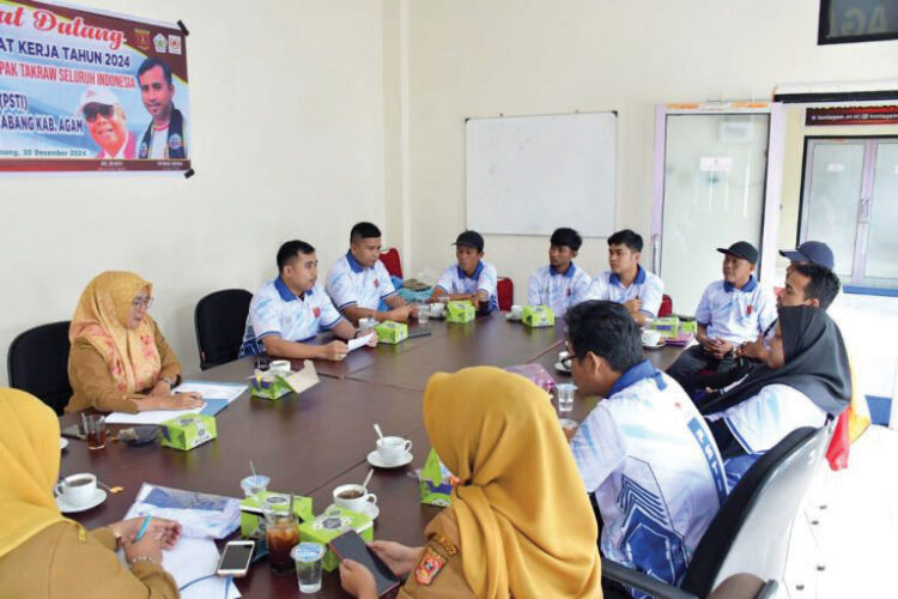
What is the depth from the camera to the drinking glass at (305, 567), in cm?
136.1
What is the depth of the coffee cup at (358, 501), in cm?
165.8
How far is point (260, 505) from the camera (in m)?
1.55
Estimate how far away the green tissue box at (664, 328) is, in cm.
347.9
